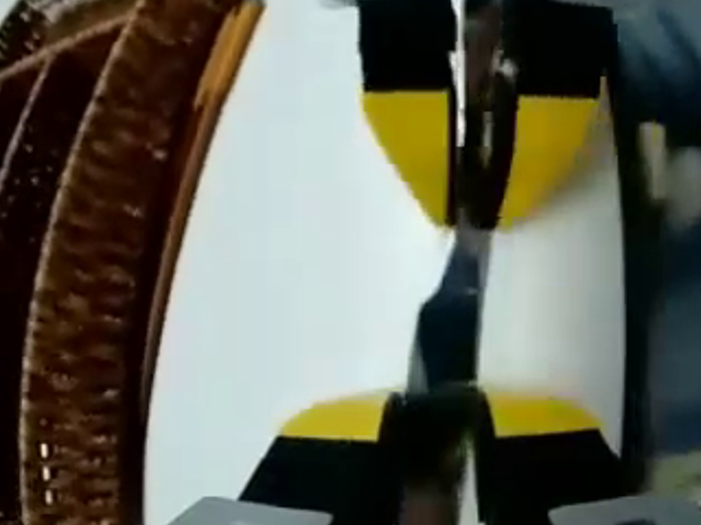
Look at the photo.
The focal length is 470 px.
What's the z-distance of pixel x=386, y=248 from the camera, in metres? A rough figure will do. Answer: 0.15 m.
Which is nearer to the camera, would you say: pixel x=583, y=383 or pixel x=575, y=114? Answer: Pixel x=575, y=114.
In this picture, how far from the camera is pixel x=147, y=230, in metres? A rough figure will do. Answer: 0.17 m.
Report the point-to-point distance between pixel x=386, y=248 and pixel x=583, y=383. Measure in metres. A rough figure will do. Answer: 0.08 m.
I need the actual distance from pixel x=366, y=335 to pixel x=147, y=230, not the on-screen one. Measure in metres. A rough figure will do. Answer: 0.10 m.
What is the distance between the camera and pixel x=366, y=335, in metres? A rough figure will do. Answer: 0.15 m.
Report the depth value at pixel x=196, y=213. Measure in metres. A rough figure will do. Answer: 0.17 m.
Tell me the distance from the viewpoint to pixel x=334, y=346. Measure in metres. A rough figure will do. Answer: 0.15 m.
